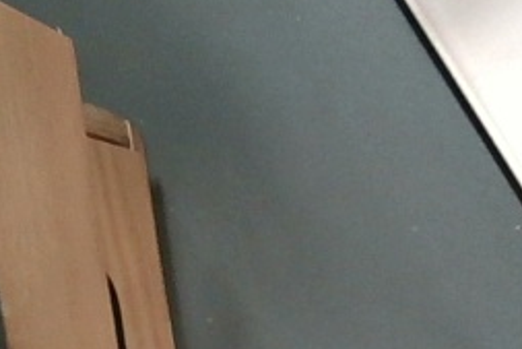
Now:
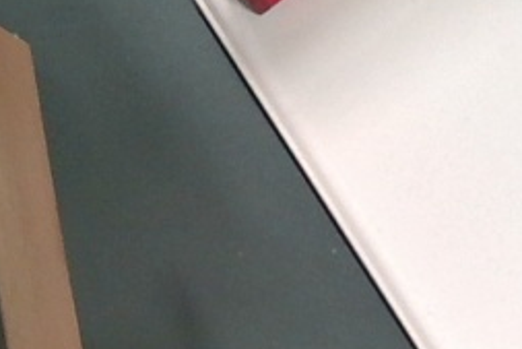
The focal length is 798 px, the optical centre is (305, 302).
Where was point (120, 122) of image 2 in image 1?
[289, 88]
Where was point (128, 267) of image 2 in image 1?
[294, 240]
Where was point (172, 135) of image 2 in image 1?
[345, 101]
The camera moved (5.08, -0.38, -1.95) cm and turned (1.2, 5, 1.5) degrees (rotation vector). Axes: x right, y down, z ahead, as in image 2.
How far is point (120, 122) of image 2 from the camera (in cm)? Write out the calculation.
In image 1: (289, 88)
Lens distortion: small
Corrected for the turn = (289, 88) rotated by (-1.2, -5, -1.5) degrees = (214, 106)
Shift in x = 214 - 120 = 94 px
Pixels from centre = 214 - 305 = -91 px
Depth = (focal length × move right - pixels from centre × move ahead) / shift = (798 × 5.08 - (-91) × (-1.95)) / 94 = (4053.84 - 177.45) / 94 = 3876.39 / 94 = 41.2 cm
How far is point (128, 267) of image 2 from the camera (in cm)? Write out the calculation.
In image 1: (294, 240)
Lens distortion: small
Corrected for the turn = (294, 240) rotated by (-1.2, -5, -1.5) degrees = (223, 258)
Shift in x = 223 - 128 = 95 px
Pixels from centre = 223 - 305 = -82 px
Depth = (focal length × move right - pixels from centre × move ahead) / shift = (798 × 5.08 - (-82) × (-1.95)) / 95 = (4053.84 - 159.9) / 95 = 3893.94 / 95 = 41.0 cm
